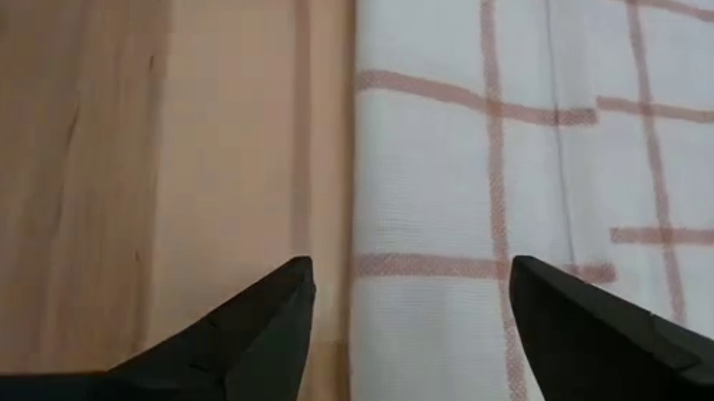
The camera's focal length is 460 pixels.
Let me know whether point (623, 47) is farther from the camera than 100 millimetres.
=> Yes.
Camera distance of point (117, 384)? (in mm)
=> Around 37 millimetres.
what is distance of point (506, 184) to the camera
(in mm)
=> Around 172 millimetres.
What is the depth value of point (212, 127)? (in mm)
=> Around 145 millimetres.
Quick one: depth of point (329, 347)? (in mm)
=> Around 141 millimetres.
need distance point (117, 384) to point (456, 396)
(in mm)
=> Around 133 millimetres.
Tell me the distance from the camera to point (456, 396). (in mm)
=> Around 149 millimetres.
Give the depth of point (277, 331) relative to the camera. (in mm)
=> Around 76 millimetres.
